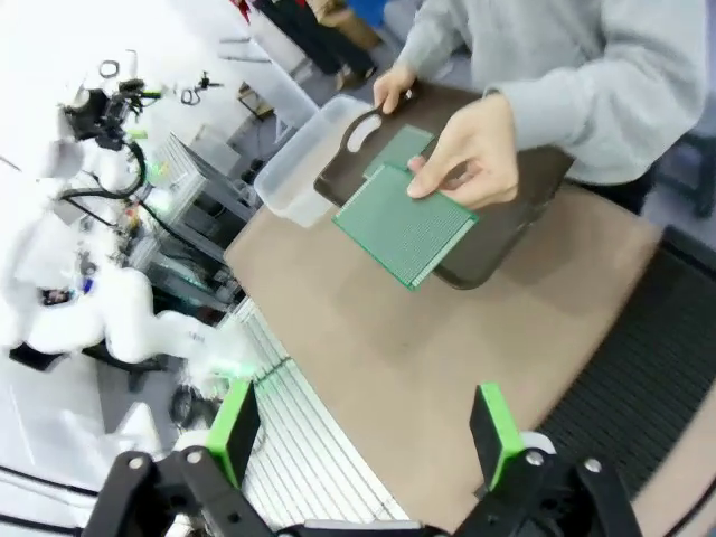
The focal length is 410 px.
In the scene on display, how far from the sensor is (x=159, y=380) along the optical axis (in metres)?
2.40

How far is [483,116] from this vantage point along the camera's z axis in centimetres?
32.8

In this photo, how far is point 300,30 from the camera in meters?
2.29

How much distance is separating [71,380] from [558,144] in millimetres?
3667

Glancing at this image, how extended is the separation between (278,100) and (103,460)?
2.18 meters

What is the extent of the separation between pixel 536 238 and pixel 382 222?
37.2 cm

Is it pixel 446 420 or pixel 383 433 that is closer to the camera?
pixel 446 420

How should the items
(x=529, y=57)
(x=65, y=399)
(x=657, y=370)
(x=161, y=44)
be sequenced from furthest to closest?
(x=65, y=399) > (x=161, y=44) > (x=529, y=57) > (x=657, y=370)

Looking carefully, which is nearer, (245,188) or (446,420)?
(446,420)

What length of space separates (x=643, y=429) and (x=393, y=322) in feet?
1.48

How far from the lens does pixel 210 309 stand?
2.30 metres

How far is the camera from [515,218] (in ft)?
1.52

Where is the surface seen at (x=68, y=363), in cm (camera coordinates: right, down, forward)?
(-253.0, 74.7, 282.2)

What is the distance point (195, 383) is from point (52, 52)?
2.54m

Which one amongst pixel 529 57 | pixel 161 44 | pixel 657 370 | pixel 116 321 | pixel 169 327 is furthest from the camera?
pixel 161 44

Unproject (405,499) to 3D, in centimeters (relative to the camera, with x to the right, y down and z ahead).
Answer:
(7.5, 34.5, 55.6)

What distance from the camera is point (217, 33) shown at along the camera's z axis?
1668 millimetres

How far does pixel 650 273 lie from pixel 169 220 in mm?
1857

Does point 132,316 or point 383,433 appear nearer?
point 383,433

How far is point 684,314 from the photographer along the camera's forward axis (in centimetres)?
41.9

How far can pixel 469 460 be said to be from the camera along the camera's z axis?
531 millimetres

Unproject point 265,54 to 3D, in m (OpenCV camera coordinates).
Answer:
(-0.418, -1.023, 1.606)

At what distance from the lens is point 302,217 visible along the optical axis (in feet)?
2.92
